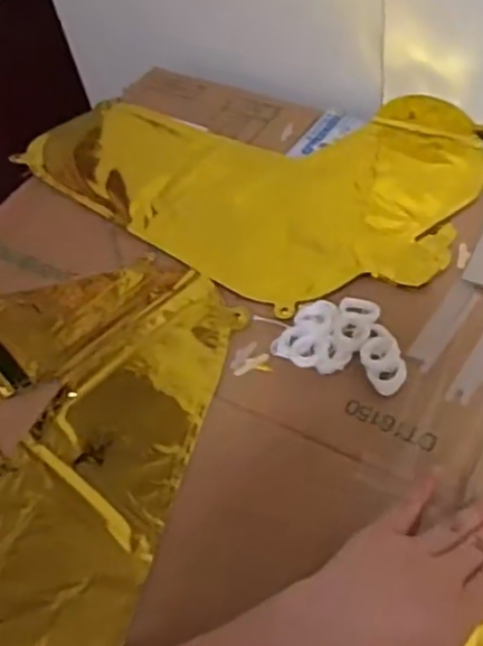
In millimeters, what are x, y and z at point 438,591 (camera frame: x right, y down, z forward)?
(107, 145, 385)

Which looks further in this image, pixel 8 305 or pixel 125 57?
pixel 125 57

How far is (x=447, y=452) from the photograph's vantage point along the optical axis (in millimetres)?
457

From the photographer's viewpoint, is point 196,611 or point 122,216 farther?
point 122,216

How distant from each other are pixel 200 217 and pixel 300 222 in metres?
0.086

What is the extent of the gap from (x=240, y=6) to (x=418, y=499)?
695mm

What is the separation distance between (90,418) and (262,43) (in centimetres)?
58.1

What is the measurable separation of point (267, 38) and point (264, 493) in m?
0.629

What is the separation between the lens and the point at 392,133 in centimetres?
67.6

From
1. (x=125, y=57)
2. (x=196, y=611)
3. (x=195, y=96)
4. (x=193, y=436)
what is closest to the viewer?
(x=196, y=611)

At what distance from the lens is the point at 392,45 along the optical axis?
0.616 m

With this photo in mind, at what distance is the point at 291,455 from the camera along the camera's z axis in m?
0.475

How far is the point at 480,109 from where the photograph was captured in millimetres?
621

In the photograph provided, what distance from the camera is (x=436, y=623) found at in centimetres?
37.4

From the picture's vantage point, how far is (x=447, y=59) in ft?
1.988

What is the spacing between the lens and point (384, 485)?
0.457m

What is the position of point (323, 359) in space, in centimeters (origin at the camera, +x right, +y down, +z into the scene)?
(5.8, 2.6, 50.8)

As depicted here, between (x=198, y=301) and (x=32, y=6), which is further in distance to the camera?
(x=32, y=6)

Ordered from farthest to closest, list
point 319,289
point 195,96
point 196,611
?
point 195,96 → point 319,289 → point 196,611

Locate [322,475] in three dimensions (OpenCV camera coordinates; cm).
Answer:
(5.3, 9.8, 46.4)

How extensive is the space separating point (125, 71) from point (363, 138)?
1.373ft

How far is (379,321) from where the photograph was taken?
0.525m

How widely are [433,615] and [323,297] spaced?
0.810 ft
